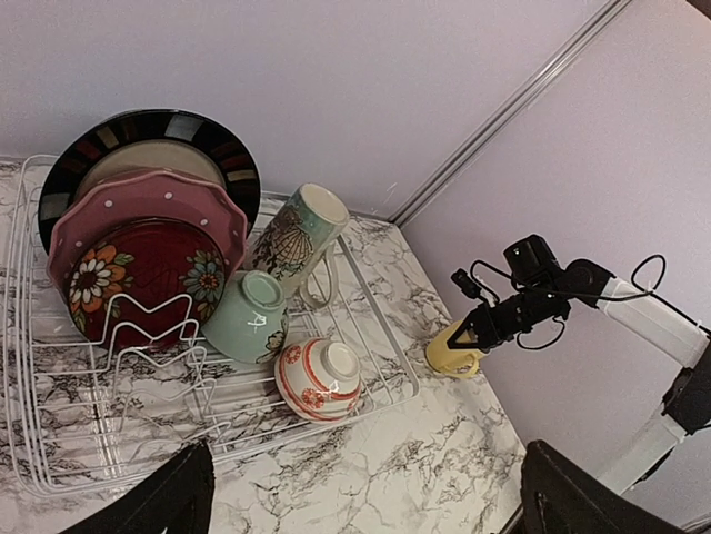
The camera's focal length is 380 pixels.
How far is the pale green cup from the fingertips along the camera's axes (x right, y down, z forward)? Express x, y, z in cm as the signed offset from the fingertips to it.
[-12.1, -0.3, 29.2]

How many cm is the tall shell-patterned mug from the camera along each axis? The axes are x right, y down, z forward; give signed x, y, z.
[-8.5, -4.7, 44.4]

